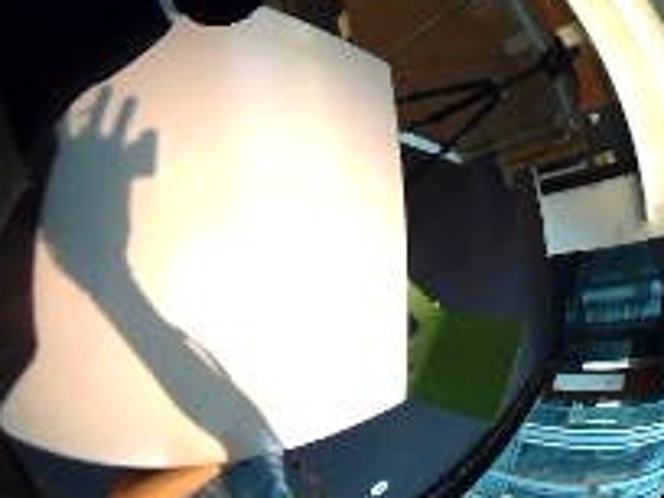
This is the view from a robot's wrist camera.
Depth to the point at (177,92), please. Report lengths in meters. 0.260 m or so.
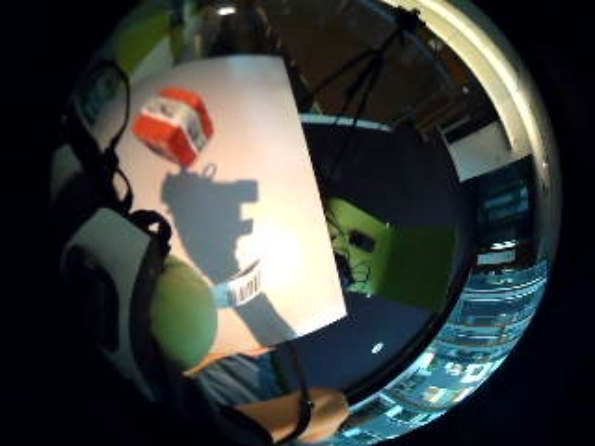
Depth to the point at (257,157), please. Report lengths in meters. 0.260 m or so.
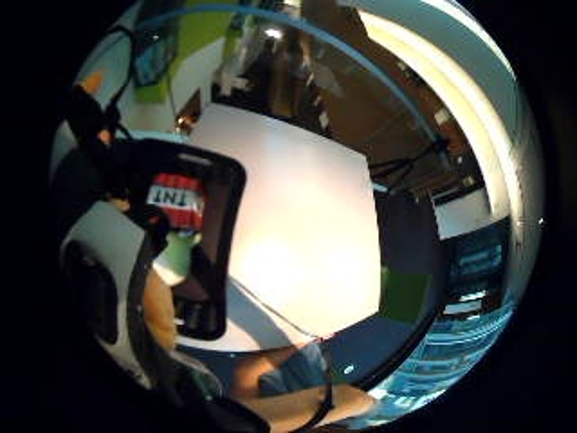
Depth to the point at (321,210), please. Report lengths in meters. 0.464 m or so.
